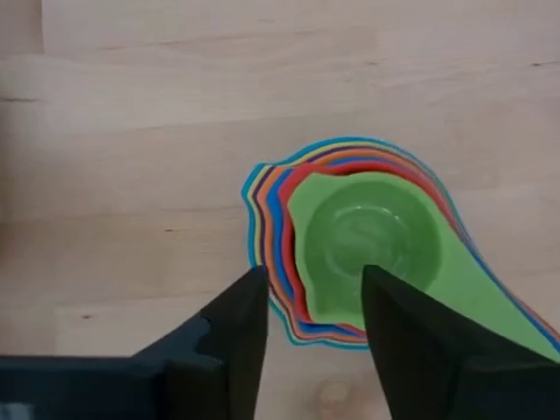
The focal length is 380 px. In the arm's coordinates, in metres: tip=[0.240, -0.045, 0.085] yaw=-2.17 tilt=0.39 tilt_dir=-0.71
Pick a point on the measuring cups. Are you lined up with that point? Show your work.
Measuring cups: at (370, 252)
Where the gripper would land: (305, 272)
Offset right in the picture ≈ 0.022 m
Offset up in the picture ≈ 0.007 m
Picture right, in the arm's axes = (cos(yaw), sin(yaw)) = (cos(-2.17), sin(-2.17)) = (-0.564, -0.826)
Picture up, in the arm's axes = (-sin(yaw), cos(yaw)) = (0.826, -0.564)
Move = offset right * picture right + offset up * picture up = 0.022 * (-0.564, -0.826) + 0.007 * (0.826, -0.564) = (-0.007, -0.022) m
Target = tip + move = (0.240, -0.045) + (-0.007, -0.022) = (0.233, -0.067) m
Distance to move = sqrt((-0.007)^2 + (-0.022)^2) = 0.023 m
Lined up (within 0.02 m)? 0.023 >= 0.02, so no
